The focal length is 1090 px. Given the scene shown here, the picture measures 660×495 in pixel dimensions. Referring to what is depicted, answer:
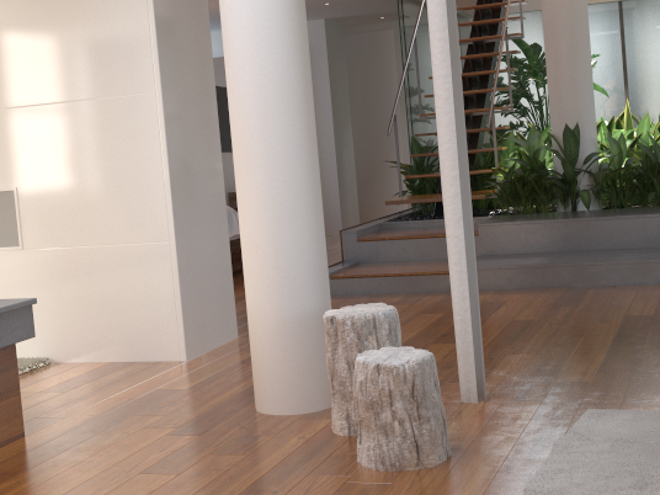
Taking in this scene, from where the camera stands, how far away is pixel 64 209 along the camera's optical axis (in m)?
5.56

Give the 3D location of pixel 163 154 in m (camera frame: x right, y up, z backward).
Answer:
(-0.81, 0.45, -5.32)

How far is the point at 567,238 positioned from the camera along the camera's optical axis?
7.26 m

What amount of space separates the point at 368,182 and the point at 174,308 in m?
7.86

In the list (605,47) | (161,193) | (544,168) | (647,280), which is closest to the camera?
(161,193)

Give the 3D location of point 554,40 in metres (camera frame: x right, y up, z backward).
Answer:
(1.61, 1.49, -7.76)

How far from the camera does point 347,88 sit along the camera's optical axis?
1231 centimetres

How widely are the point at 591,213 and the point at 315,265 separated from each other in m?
3.83

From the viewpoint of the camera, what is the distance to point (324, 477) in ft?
11.0

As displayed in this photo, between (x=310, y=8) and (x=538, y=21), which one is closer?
(x=310, y=8)

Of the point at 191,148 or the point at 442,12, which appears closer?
the point at 442,12

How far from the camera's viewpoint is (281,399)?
13.6 feet

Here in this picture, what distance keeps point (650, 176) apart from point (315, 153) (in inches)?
161

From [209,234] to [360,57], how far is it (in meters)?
7.61

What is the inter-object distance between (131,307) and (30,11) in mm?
1577

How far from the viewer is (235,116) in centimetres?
411

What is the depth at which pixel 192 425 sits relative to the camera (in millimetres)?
4131

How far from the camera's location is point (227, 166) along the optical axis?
12.2 meters

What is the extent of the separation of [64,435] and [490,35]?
694cm

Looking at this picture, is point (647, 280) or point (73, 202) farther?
point (647, 280)

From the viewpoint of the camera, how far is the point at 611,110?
1188cm

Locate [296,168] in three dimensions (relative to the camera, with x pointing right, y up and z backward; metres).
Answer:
(-0.13, 0.30, -4.08)

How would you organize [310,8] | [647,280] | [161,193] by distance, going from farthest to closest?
[310,8]
[647,280]
[161,193]
